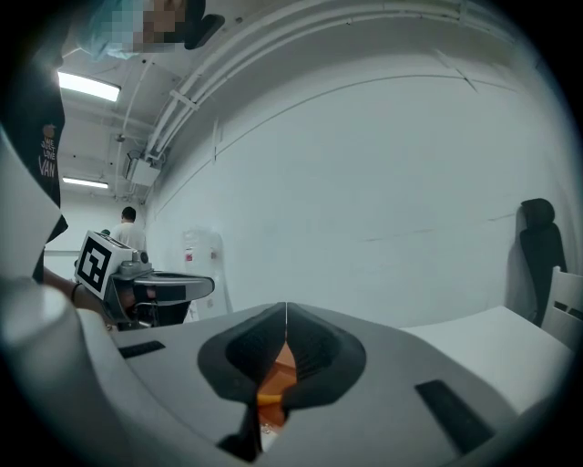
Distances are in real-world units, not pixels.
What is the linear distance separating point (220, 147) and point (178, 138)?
1.88m

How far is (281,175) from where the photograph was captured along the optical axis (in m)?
0.85

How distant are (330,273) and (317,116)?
39.37 inches

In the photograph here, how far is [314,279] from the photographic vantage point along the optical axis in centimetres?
73.0

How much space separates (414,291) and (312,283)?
0.53 metres

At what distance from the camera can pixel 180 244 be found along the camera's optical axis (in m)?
1.50

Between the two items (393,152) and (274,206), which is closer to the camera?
(393,152)

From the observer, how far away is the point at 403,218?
546 millimetres

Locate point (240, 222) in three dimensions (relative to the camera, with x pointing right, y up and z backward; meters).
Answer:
(-0.375, 0.083, -0.996)

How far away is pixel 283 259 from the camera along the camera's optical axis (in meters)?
0.82

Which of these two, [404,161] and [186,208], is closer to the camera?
[404,161]

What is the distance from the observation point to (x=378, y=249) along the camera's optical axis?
0.59 meters

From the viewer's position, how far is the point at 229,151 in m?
1.13

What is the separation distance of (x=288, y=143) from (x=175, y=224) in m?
1.87

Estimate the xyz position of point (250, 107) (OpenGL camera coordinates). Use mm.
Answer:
(-420, 1293, -1093)

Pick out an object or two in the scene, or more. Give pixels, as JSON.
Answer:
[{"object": "box", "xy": [274, 377]}]

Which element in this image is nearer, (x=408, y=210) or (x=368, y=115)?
(x=408, y=210)

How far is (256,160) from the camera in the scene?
96.4cm
